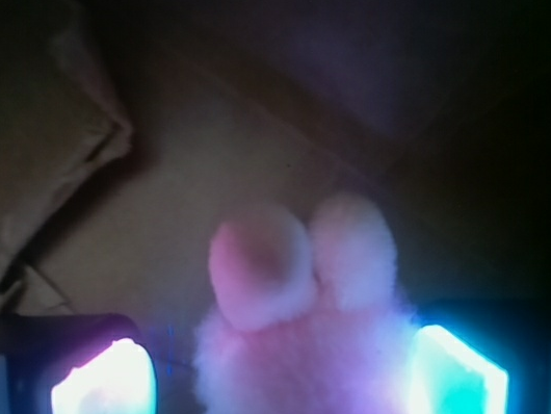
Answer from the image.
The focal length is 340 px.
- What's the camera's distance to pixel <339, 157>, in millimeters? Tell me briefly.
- Its depth is about 84 mm.
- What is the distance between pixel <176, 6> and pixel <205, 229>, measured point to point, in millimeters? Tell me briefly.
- Roughly 52 mm.
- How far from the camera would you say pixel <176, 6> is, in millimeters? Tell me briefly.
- Somewhere near 76 mm.
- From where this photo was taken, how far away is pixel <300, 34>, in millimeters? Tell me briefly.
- That's 78 mm.
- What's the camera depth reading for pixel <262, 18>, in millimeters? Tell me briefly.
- It's roughly 77 mm from the lens.
